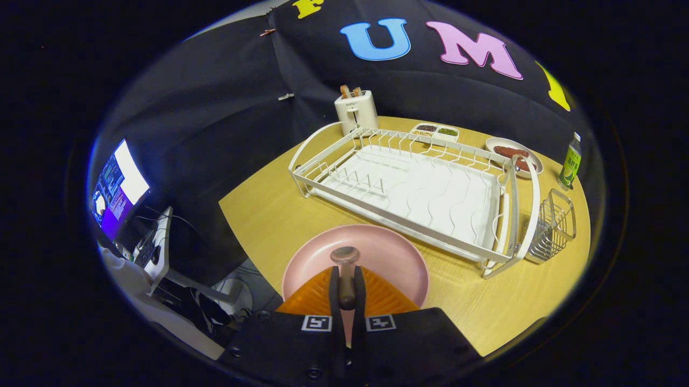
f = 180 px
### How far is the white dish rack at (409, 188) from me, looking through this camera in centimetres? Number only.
32.9

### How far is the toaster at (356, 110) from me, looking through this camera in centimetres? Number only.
45.9

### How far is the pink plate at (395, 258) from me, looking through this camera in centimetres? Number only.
22.4

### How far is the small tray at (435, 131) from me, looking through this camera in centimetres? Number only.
50.0

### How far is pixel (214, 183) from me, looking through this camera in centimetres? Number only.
75.0

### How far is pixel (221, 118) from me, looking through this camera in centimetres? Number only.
62.4

